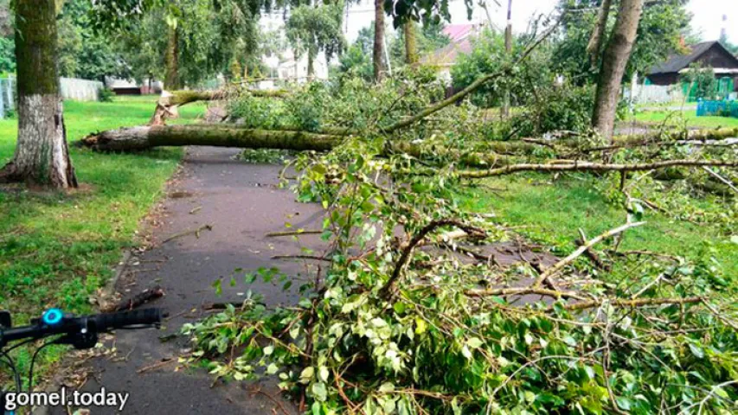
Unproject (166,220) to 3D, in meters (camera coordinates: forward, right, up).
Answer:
(7.75, -2.95, -0.20)

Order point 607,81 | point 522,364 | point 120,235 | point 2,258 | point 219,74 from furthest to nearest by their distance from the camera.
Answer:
point 219,74 > point 607,81 > point 120,235 > point 2,258 > point 522,364

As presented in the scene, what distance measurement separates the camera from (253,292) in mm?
5000

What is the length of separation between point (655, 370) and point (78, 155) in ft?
40.4

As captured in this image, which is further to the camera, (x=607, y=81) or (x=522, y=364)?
(x=607, y=81)

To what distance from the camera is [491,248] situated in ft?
21.3

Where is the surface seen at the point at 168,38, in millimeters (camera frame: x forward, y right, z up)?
(24703, -9328, 7860)

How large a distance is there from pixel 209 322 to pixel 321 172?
1339 mm

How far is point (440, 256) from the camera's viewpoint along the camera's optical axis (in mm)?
4262

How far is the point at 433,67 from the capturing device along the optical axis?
478 inches

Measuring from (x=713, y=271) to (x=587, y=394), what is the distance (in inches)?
49.5

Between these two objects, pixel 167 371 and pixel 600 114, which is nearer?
pixel 167 371

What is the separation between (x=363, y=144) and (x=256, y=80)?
13386mm

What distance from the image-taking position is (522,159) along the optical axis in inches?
234

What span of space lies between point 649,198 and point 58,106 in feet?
26.7

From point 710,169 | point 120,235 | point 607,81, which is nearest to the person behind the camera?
point 710,169

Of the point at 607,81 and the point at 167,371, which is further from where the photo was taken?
the point at 607,81

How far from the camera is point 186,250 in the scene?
6.38 m

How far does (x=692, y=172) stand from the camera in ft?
16.3

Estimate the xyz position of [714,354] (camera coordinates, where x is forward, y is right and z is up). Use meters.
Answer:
(2.61, 1.69, -0.72)

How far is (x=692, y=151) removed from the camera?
481cm

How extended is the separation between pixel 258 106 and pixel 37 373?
37.3 ft

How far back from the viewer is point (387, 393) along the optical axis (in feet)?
9.24
